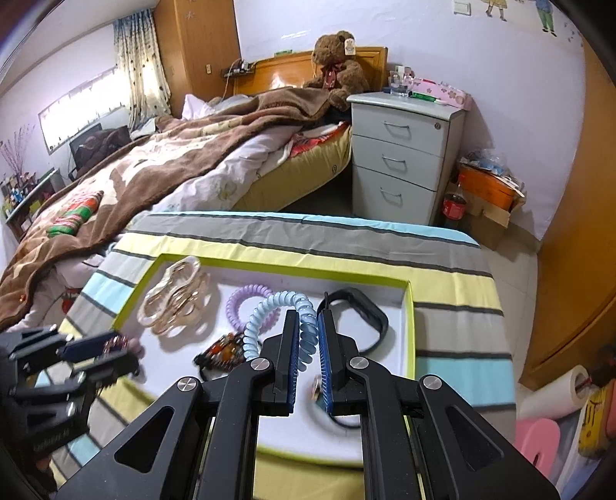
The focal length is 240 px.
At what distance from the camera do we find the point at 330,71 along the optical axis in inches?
33.04

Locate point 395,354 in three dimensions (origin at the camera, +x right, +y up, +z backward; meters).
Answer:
(0.074, -0.080, -0.176)

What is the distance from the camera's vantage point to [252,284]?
239 millimetres

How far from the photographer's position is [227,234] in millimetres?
310

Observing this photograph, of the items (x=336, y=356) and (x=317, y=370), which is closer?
(x=336, y=356)

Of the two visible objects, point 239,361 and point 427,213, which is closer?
point 239,361

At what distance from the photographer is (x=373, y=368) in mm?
75

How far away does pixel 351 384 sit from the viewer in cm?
7.2

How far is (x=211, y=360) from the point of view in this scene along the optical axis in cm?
17.3

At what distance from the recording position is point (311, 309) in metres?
0.12

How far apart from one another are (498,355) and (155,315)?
32.4 cm

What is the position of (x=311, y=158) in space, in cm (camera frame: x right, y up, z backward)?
(1.9, 36.7, -81.8)

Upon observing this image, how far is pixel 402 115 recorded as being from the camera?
0.66 metres

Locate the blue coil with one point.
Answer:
[279, 307]

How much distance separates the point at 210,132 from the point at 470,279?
46.33 inches

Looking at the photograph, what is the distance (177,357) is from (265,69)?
193.2 cm

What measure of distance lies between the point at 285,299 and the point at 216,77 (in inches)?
88.32

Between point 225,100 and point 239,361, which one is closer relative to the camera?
point 239,361
